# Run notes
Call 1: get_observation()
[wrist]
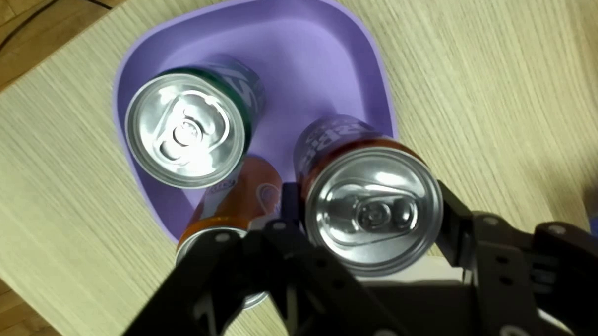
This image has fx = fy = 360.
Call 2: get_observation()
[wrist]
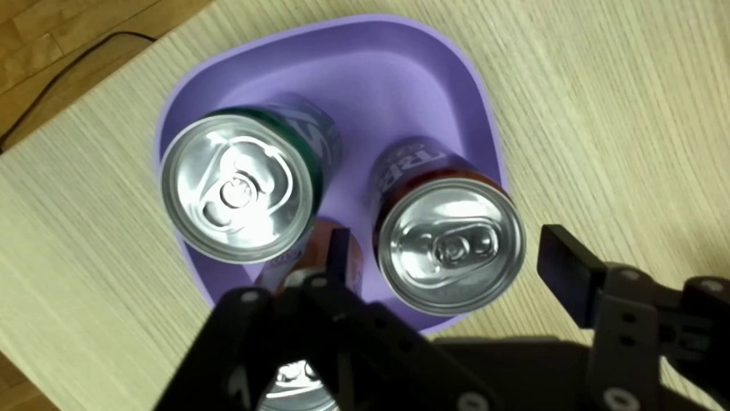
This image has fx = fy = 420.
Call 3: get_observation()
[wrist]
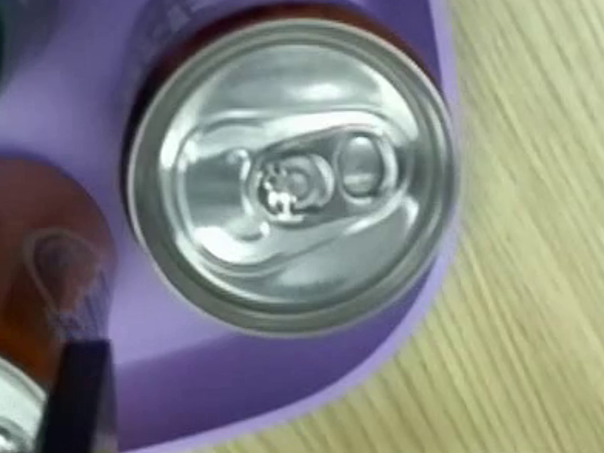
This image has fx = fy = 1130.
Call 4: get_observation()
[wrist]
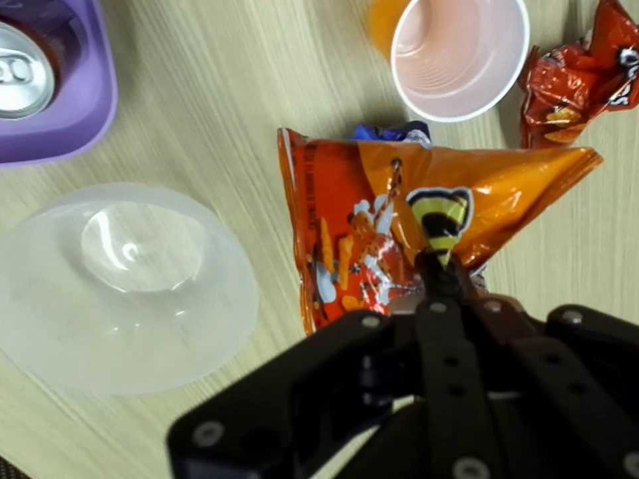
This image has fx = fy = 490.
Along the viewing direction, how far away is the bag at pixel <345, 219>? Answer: 17.6 centimetres
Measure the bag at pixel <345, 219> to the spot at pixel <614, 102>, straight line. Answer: 34.7 centimetres
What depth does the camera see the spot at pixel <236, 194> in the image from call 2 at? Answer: 14.2 centimetres
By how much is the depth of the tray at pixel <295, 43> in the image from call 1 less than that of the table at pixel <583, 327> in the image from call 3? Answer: 6.6 centimetres
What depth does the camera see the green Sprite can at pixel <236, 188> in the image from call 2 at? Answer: 14.1 centimetres
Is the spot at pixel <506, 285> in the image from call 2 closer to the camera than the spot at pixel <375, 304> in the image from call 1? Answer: Nope
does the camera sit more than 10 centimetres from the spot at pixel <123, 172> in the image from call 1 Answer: Yep
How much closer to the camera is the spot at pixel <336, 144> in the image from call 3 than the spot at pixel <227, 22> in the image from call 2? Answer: 5.1 centimetres
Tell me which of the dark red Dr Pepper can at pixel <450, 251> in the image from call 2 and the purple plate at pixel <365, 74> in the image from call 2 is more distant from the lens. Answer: The purple plate
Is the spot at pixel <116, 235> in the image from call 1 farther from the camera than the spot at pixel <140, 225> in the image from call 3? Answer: Yep
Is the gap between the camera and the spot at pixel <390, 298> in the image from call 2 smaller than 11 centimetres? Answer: Nope
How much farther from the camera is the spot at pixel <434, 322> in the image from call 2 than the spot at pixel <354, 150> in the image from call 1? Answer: 11.6 centimetres
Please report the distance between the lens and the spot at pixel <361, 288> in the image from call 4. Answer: 17.4 centimetres
